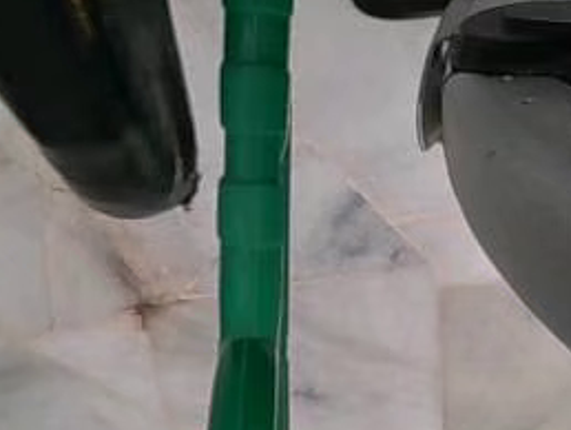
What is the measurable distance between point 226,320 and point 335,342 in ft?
2.789

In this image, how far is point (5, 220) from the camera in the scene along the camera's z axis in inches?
33.64

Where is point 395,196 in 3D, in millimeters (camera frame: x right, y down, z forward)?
(105, -18, 849)

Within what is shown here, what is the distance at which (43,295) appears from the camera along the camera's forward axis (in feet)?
2.919

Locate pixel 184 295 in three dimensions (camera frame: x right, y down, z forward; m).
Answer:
(-0.100, 0.080, 0.888)

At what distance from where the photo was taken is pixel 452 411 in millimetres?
981

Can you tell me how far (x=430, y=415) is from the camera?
0.982 metres

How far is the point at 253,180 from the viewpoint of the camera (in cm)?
9.6

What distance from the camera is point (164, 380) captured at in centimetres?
93.2

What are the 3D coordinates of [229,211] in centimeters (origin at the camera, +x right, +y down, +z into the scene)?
(-0.6, 0.0, 9.8)

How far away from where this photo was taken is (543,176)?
11.32 inches

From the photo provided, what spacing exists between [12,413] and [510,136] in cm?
77.9

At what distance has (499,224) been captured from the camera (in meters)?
0.302

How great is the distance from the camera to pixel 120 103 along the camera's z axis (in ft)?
0.270
